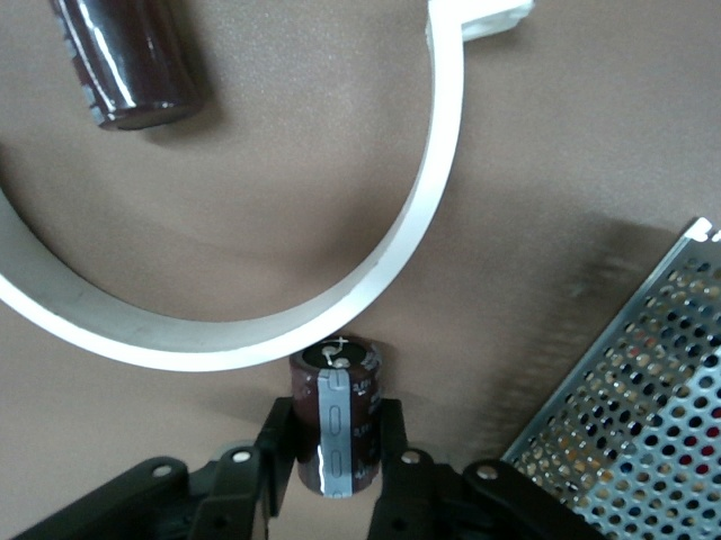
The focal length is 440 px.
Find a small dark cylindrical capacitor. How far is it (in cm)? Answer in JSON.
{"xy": [336, 371], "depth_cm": 13.8}
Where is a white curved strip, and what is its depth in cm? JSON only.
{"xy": [38, 286], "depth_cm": 13.9}
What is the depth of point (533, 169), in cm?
13.9
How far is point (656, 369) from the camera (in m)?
0.13
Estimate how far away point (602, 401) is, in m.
0.14
